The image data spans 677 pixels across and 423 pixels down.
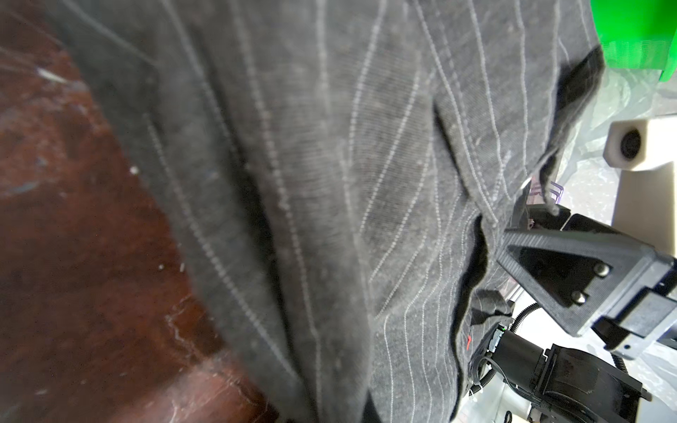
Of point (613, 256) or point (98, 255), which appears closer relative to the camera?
point (98, 255)

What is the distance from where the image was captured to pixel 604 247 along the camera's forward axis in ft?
0.468

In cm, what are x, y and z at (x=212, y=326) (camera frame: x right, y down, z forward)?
(-4.8, 4.2, 9.1)

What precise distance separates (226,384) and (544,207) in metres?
0.265

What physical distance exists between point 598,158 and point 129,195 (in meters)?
0.728

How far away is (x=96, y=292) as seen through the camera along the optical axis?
67 mm

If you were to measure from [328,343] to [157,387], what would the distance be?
0.209 ft

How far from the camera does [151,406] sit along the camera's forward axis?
84mm

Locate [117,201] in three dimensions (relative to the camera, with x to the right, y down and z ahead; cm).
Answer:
(-6.1, -0.2, 6.6)

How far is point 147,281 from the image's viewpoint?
0.245 ft

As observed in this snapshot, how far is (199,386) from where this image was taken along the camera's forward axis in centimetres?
9.3

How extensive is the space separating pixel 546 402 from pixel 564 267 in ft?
0.899

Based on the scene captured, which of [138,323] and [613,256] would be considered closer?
[138,323]

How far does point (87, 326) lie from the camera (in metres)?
0.068

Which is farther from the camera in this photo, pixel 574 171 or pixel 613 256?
pixel 574 171

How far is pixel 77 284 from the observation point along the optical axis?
2.55 inches

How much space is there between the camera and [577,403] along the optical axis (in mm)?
284
